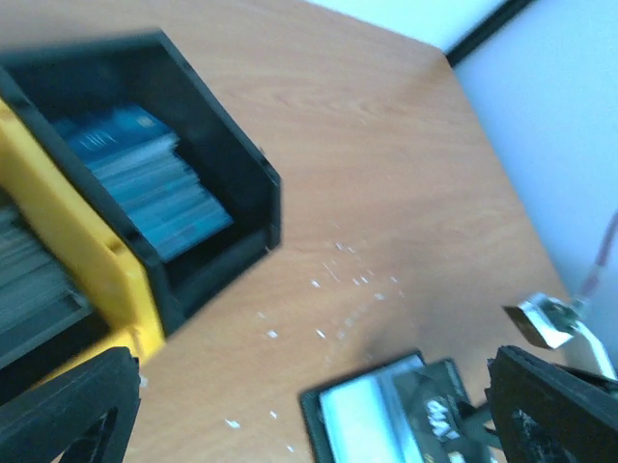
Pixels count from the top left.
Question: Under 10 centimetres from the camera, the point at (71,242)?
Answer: No.

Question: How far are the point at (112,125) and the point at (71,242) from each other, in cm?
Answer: Estimated: 11.4 centimetres.

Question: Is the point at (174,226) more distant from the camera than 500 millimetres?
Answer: No.

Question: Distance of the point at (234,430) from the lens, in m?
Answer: About 0.264 metres.

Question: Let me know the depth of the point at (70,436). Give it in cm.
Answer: I'd estimate 7.1 centimetres.

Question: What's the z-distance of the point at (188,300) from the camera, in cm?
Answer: Estimated at 23.9 centimetres.

